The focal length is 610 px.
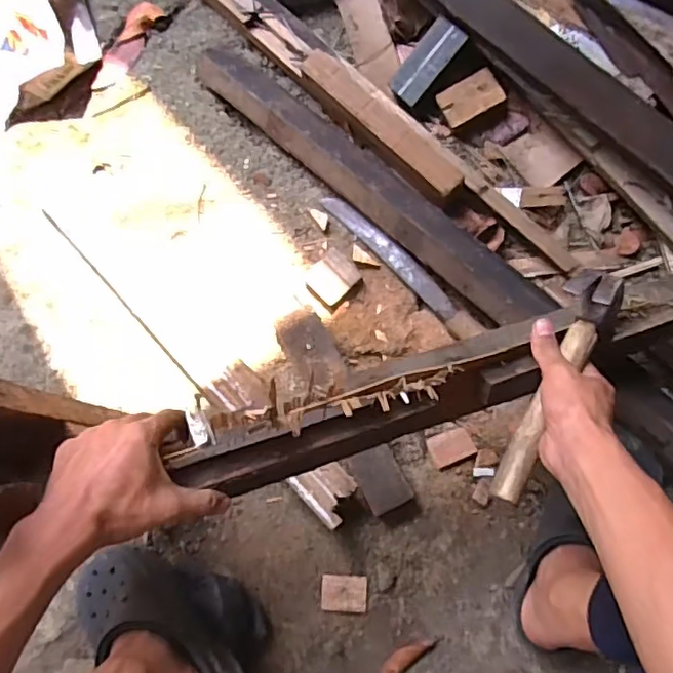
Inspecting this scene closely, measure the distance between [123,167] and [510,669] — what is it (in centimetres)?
85.1

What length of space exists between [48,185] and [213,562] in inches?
23.16

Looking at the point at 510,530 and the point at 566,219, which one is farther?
the point at 566,219

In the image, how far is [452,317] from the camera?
793 mm

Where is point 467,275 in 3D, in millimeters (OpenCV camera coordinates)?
(163, -76, 759)

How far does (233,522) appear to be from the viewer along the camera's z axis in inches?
31.43

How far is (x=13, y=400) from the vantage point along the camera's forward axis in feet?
1.537

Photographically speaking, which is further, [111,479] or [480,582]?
[480,582]

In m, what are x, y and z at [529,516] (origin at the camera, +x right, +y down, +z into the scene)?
(0.239, 0.223, 0.753)

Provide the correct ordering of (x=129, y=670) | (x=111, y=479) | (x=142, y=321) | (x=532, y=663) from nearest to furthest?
(x=111, y=479) < (x=129, y=670) < (x=532, y=663) < (x=142, y=321)

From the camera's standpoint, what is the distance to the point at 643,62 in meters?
0.791

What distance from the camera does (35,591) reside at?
14.57 inches

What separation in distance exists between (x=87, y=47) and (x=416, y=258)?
2.046ft

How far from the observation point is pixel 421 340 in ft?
2.661

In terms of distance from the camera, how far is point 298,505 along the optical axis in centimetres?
79.8

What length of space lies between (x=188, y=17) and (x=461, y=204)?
0.529m

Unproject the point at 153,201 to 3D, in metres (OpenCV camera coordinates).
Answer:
(-0.267, -0.197, 0.888)

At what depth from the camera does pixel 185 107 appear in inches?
36.06

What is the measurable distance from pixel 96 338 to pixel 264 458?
0.434 metres

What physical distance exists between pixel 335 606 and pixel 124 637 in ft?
0.832

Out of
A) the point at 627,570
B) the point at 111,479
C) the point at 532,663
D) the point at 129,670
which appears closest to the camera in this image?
the point at 627,570

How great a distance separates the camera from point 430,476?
78.2 centimetres

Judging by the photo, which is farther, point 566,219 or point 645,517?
point 566,219
